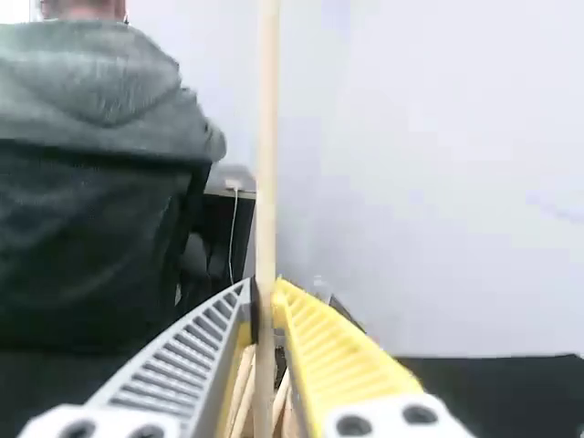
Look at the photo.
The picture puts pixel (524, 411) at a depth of 51.8 cm.
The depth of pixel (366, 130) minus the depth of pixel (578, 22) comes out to 57.2 cm.
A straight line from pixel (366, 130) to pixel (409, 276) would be 48.3 cm long.
